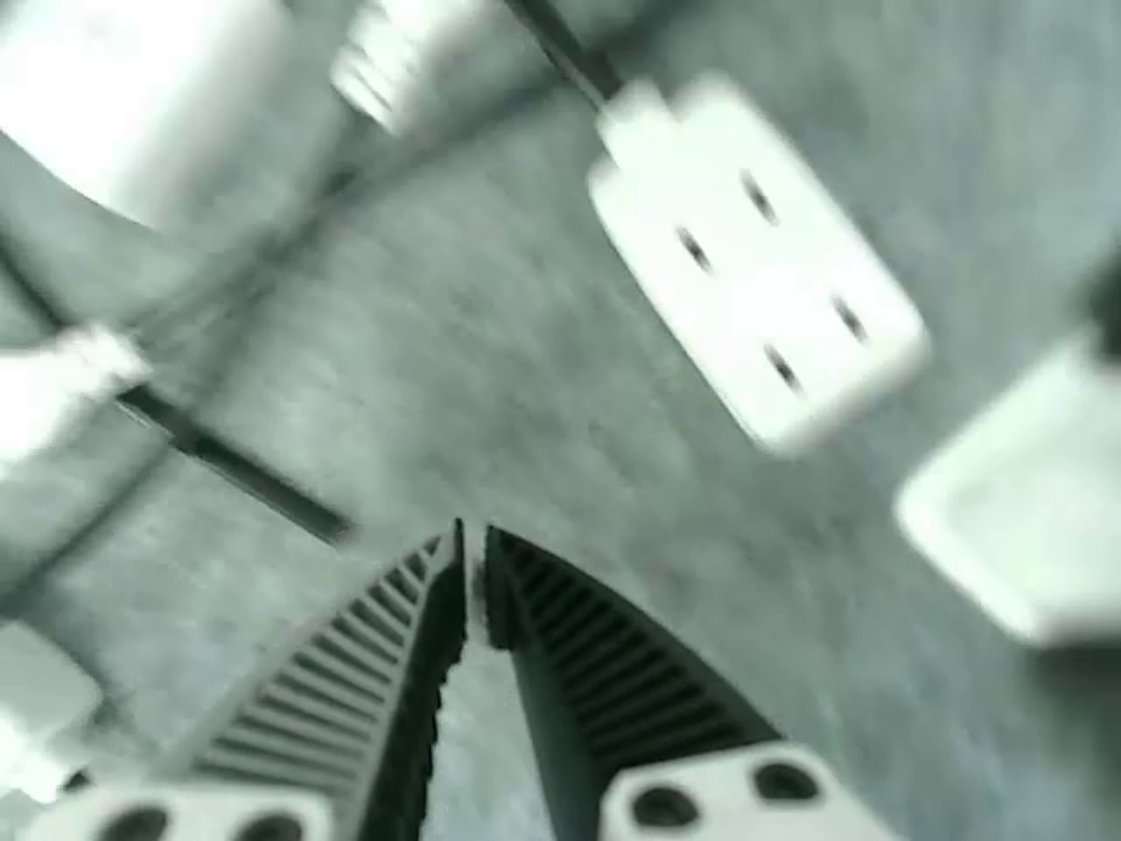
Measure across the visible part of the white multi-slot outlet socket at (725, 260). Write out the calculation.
True size ≈ 3.0 cm
Edges: (657, 311), (825, 189)
Apparent size = √((825 − 657)² + (311 − 189)²) = 208 px
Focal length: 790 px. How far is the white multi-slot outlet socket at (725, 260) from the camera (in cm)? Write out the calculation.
Distance from the camera = focal length × true size / apparent size = 790 × 3.0 / 208 = 11.4 cm
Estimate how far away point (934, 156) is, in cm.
13.2
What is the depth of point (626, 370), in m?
0.143
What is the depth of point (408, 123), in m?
0.147
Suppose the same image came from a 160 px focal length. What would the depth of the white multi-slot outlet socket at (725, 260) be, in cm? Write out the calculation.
Distance from the camera = focal length × true size / apparent size = 160 × 3.0 / 208 = 2.3 cm
